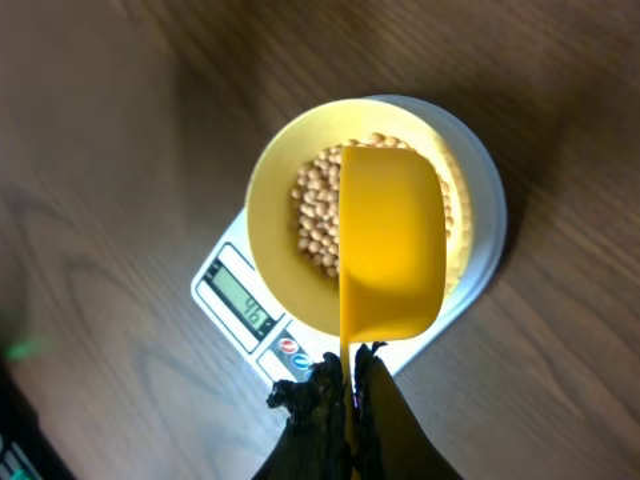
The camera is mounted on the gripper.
Depth of the surface at (268, 66) from the viewer? Roughly is fine. Approximately 32 cm
Distance from camera to the surface at (455, 258): does it exceed 38 cm? No
What distance is the surface at (543, 231) from the camera at? Roughly is fine. Approximately 25 cm
